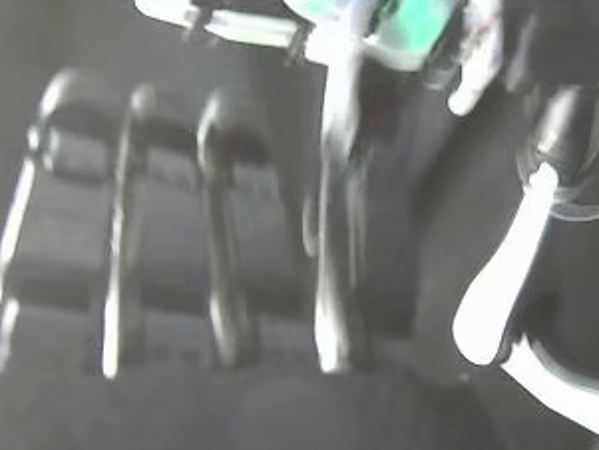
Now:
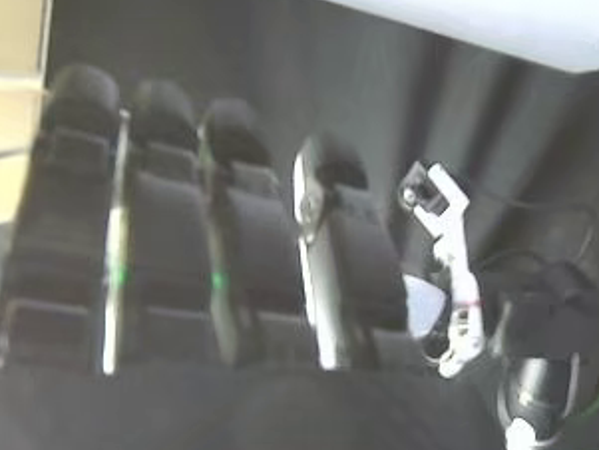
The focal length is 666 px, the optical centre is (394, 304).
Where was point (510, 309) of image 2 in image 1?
[536, 25]
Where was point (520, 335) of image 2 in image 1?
[546, 59]
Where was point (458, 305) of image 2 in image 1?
[476, 23]
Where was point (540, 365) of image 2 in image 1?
[568, 100]
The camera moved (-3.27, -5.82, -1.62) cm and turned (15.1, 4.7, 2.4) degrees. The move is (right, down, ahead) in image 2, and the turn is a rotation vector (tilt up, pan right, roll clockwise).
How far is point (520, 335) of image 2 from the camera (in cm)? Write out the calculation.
Same point in image 1: (546, 59)
Lens distortion: small
With the camera's turn undone = (546, 59) rotated by (-15.1, -4.7, -2.4) degrees = (476, 242)
Disparity in y = 242 - 335 = -93 px
Pixels from centre = 242 - 304 = -62 px
Depth = (focal length * move down - pixels from centre * move ahead) / disparity = (666 * (-5.82) - (-62) * (-1.62)) / (-93) = (-3876.12 - 100.44) / (-93) = -3976.56 / (-93) = 42.8 cm
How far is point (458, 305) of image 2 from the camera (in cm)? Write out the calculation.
Same point in image 1: (476, 23)
Lens distortion: small
With the camera's turn undone = (476, 23) rotated by (-15.1, -4.7, -2.4) degrees = (409, 212)
Disparity in y = 212 - 305 = -93 px
Pixels from centre = 212 - 304 = -92 px
Depth = (focal length * move down - pixels from centre * move ahead) / disparity = (666 * (-5.82) - (-92) * (-1.62)) / (-93) = (-3876.12 - 149.04) / (-93) = -4025.16 / (-93) = 43.3 cm
